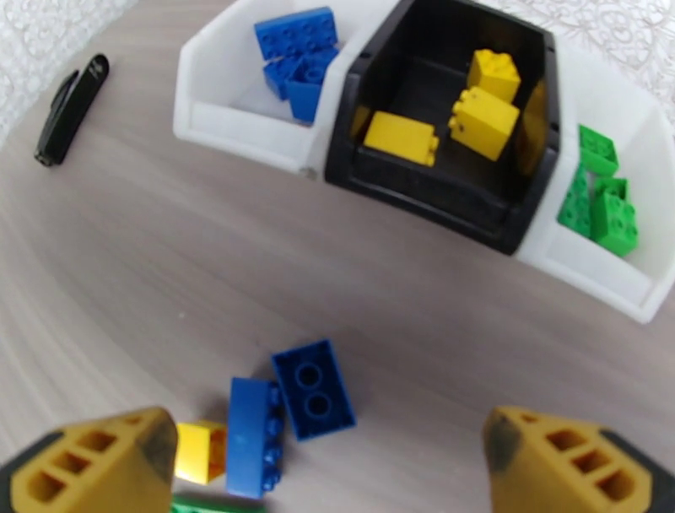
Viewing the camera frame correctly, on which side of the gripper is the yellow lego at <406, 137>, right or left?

Right.

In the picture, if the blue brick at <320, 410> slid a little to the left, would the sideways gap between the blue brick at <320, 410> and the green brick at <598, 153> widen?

Yes.

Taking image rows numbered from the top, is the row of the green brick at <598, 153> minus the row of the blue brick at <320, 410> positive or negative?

Negative.

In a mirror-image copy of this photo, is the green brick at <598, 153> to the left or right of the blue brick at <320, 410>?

Left.

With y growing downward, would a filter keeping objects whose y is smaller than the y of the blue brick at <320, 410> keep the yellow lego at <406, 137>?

Yes.

